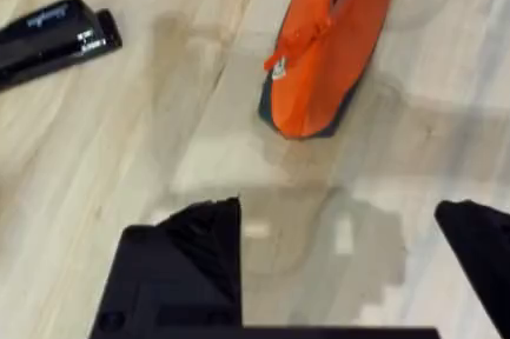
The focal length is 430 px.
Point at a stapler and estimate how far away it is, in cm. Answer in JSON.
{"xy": [27, 46], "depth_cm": 39.0}
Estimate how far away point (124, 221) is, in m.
0.41
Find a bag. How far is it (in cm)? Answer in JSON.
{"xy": [328, 37], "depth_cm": 32.3}
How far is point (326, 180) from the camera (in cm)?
40.7
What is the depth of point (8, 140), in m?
0.43
